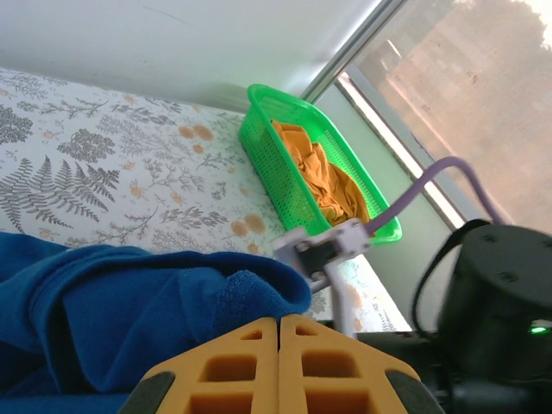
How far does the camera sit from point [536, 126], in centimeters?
Roughly 60.7 centimeters.

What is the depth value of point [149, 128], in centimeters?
53.8 centimeters from the camera.

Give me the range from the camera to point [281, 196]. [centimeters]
About 59.0 centimeters from the camera.

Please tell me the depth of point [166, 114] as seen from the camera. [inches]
The depth is 23.2 inches.

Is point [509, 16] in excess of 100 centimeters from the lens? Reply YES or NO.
NO.

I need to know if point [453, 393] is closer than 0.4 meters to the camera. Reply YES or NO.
YES.

